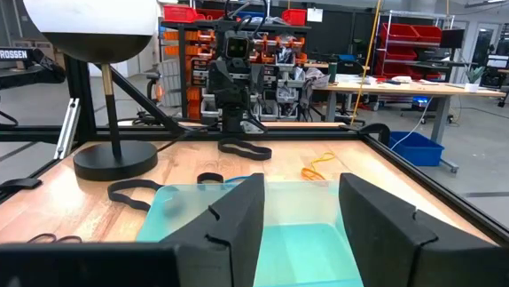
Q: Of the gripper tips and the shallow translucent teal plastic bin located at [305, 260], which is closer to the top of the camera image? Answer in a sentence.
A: The gripper tips are closer to the top edge than the shallow translucent teal plastic bin located at [305, 260].
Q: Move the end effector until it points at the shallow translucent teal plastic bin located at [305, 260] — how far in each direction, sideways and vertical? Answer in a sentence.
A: Go 2.9 centimetres to the right and 21.3 centimetres down.
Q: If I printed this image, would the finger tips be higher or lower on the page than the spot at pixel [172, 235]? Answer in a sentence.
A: In the image, the finger tips appear higher than the spot at pixel [172, 235].
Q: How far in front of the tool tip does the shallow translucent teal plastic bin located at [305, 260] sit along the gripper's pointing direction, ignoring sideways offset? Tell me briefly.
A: 18.2 centimetres ahead.
